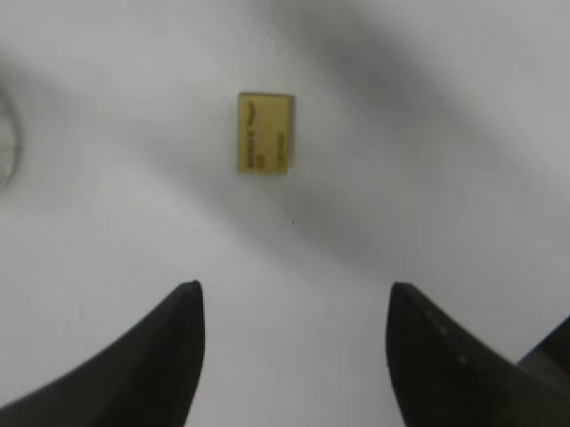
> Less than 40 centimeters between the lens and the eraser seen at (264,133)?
Yes
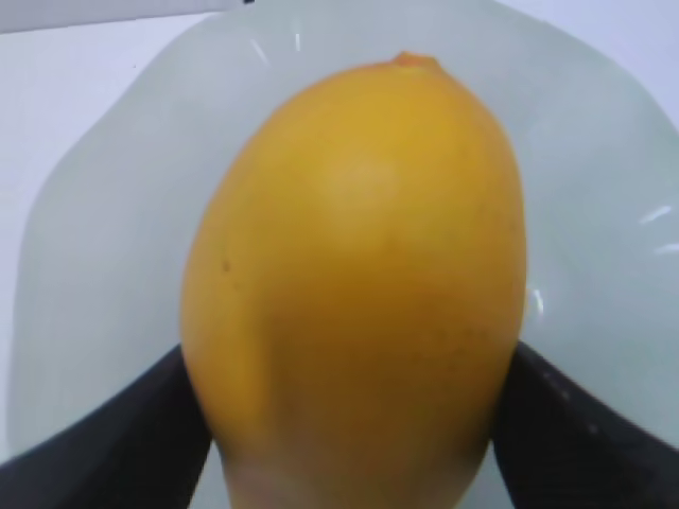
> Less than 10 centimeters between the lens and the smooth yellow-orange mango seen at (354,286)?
Yes
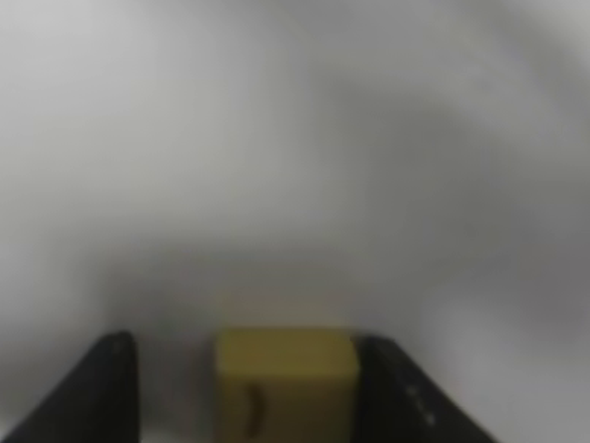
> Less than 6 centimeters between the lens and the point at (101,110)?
No
